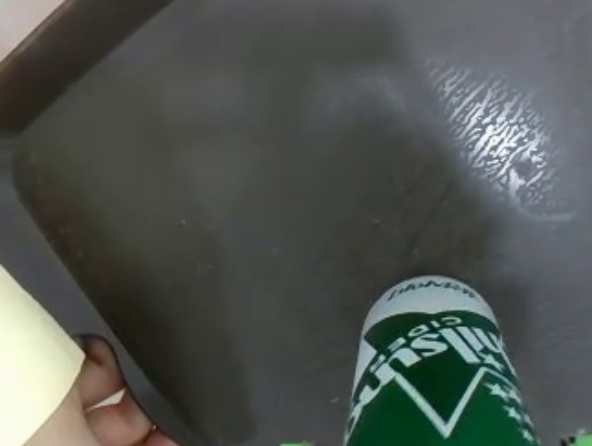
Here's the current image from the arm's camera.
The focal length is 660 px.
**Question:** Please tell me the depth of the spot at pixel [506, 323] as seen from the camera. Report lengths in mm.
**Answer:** The depth is 248 mm.

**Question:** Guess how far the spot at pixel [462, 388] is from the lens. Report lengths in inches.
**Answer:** Depth: 5.4 in.

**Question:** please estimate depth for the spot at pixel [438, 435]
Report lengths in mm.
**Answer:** Depth: 119 mm.

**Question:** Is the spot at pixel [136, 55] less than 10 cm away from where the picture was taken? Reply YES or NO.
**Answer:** NO

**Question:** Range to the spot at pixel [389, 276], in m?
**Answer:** 0.269 m, roughly.

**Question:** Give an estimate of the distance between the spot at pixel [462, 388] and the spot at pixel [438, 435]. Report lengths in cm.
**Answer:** Approximately 2.1 cm.

